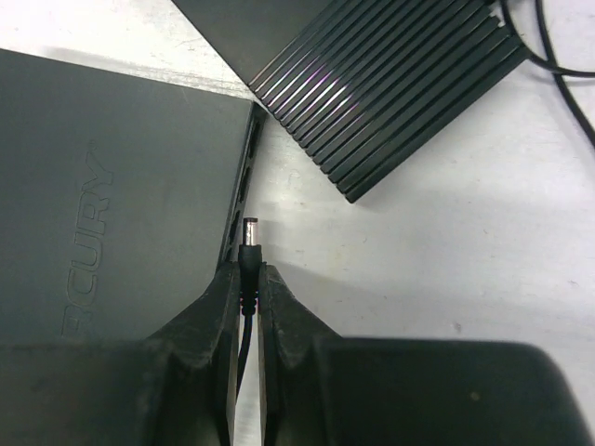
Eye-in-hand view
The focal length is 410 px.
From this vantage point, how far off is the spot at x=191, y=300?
approx. 13.8 cm
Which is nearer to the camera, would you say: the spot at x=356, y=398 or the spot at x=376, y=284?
the spot at x=356, y=398
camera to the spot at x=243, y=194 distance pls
approx. 15.5 cm
